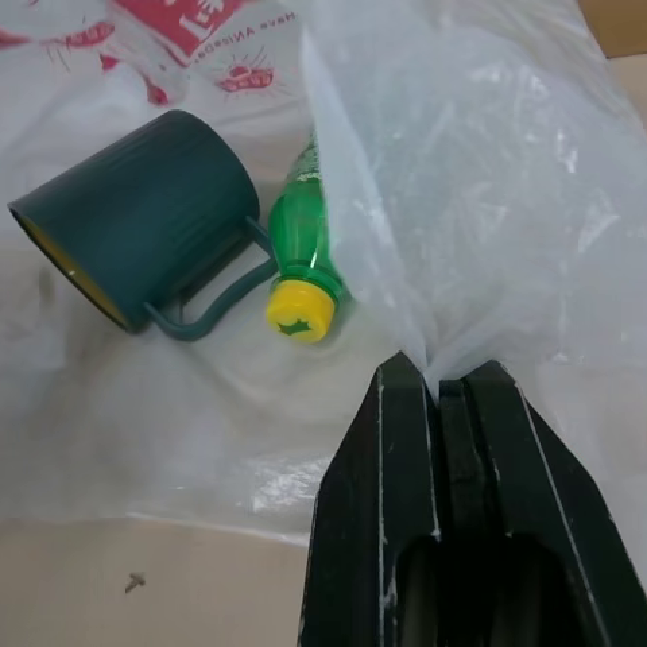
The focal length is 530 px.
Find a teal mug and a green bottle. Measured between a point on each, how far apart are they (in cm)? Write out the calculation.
Teal mug: pixel (143, 217), depth: about 23.6 cm
Green bottle: pixel (306, 229), depth: about 23.1 cm
Offset in the image plane: about 7.4 cm
Depth offset = 23.6 - 23.1 = 0.5 cm
Straight-line distance = sqrt(offset in the image plane^2 + depth offset^2) = sqrt(7.4^2 + 0.5^2) = 7.4 cm
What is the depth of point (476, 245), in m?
0.096
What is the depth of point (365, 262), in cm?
8.6
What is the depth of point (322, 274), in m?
0.229
